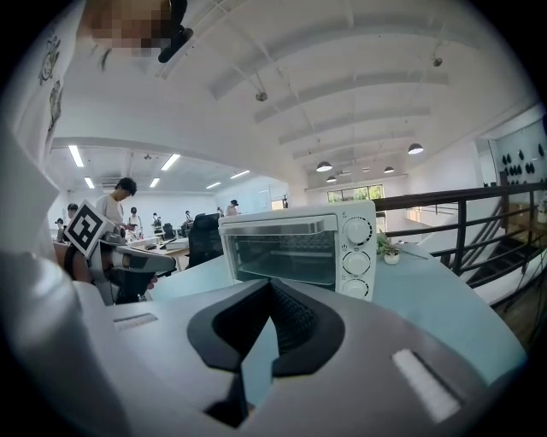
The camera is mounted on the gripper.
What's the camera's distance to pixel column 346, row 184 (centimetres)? around 524.9cm
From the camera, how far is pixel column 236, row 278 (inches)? around 16.1in
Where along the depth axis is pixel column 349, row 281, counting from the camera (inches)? around 8.7in
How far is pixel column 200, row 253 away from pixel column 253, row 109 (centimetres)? around 332.6cm
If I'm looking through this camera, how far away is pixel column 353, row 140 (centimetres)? around 373.3cm
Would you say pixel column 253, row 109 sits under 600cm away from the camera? yes
